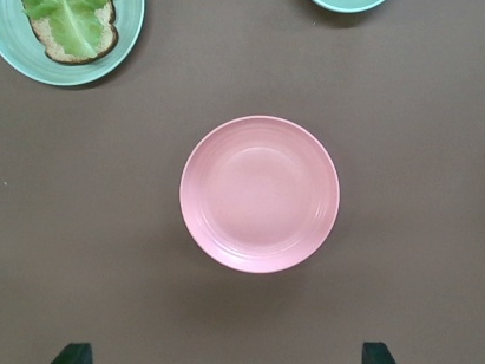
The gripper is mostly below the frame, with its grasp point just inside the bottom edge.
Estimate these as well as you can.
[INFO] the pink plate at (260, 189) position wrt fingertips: Right 13 millimetres; up 13 millimetres; forward 427 millimetres.
